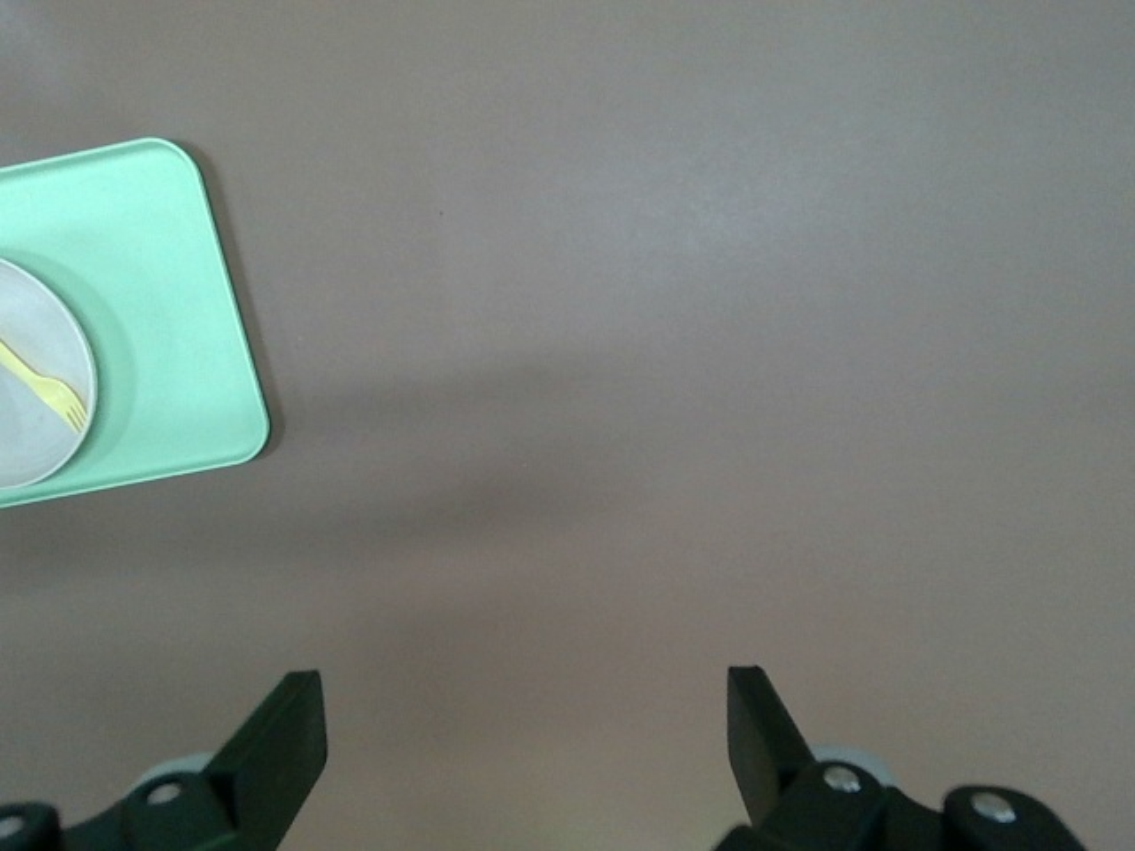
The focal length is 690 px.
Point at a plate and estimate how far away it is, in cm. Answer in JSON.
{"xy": [41, 328], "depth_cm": 56.8}
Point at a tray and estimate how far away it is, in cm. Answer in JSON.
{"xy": [109, 222], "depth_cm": 54.8}
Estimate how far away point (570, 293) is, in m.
0.55
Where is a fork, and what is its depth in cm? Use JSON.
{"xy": [54, 390], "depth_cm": 57.3}
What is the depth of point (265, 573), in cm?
61.1
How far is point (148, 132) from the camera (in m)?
0.54
